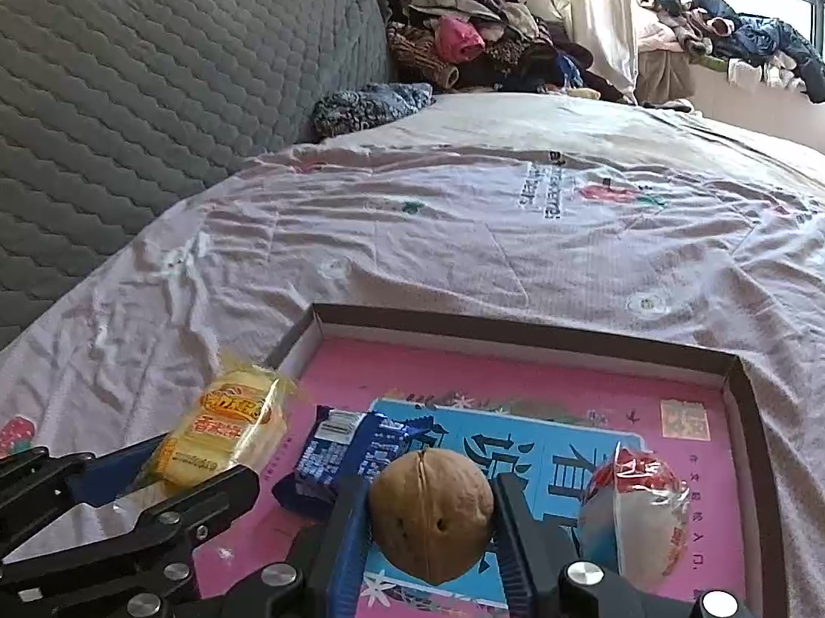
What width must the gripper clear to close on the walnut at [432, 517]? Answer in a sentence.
To fit around the walnut at [432, 517], the fingers should spread 0.030 m.

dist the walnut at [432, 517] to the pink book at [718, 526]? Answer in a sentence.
The estimated distance from the pink book at [718, 526] to the walnut at [432, 517] is 0.185 m.

